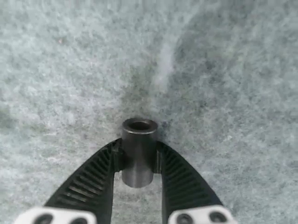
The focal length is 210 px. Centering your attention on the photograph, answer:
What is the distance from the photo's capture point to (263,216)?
0.146 m

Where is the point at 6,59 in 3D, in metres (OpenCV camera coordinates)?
(-0.073, -0.027, 0.110)

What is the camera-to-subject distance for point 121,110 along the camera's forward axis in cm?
11.9

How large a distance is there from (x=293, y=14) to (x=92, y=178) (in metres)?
0.119

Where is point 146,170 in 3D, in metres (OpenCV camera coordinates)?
(0.000, 0.033, 0.115)

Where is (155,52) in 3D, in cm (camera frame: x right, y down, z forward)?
(0.4, -2.9, 10.6)

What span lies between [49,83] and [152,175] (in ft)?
0.250

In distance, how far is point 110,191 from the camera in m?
0.094

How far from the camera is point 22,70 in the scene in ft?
0.368

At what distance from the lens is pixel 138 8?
0.323 ft

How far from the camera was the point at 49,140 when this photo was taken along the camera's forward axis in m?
0.128

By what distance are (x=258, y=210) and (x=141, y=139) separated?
10.4 cm

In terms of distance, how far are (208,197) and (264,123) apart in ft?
0.198

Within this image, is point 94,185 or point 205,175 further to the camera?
point 205,175

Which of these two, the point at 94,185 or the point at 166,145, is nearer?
the point at 94,185

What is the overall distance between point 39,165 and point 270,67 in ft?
0.480

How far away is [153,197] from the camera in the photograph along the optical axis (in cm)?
14.1

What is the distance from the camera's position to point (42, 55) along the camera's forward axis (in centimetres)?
10.9

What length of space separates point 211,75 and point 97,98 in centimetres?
6.2

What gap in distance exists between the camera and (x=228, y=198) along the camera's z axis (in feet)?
0.462
